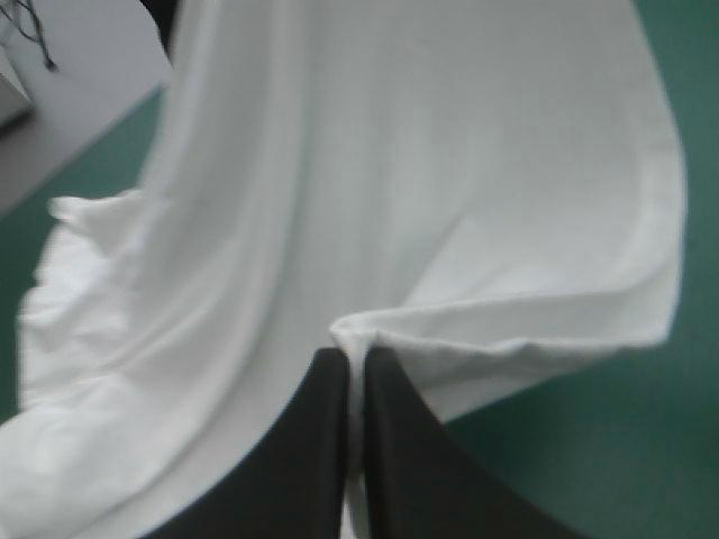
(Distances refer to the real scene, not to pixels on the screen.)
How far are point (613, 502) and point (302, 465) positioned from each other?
1.160 ft

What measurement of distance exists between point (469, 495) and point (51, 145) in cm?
196.0

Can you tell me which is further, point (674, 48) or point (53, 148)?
point (53, 148)

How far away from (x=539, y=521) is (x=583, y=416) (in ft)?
1.15

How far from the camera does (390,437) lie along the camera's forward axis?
8.2 centimetres

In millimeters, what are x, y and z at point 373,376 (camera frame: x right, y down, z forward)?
(3, 24, 101)

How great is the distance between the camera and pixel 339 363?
0.11 meters

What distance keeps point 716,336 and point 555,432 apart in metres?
0.13

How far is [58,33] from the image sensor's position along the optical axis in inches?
78.17

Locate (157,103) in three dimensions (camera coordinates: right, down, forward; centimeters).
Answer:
(-21.9, -15.4, 62.1)

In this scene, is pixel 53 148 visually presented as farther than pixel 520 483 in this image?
Yes

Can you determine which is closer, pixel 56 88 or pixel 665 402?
pixel 665 402

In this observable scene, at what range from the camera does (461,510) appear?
0.209 feet

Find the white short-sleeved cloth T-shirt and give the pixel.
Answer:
(427, 168)

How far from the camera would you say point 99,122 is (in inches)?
68.97

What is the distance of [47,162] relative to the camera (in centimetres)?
171.7

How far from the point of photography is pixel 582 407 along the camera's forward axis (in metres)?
0.38

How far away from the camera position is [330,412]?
0.09 meters
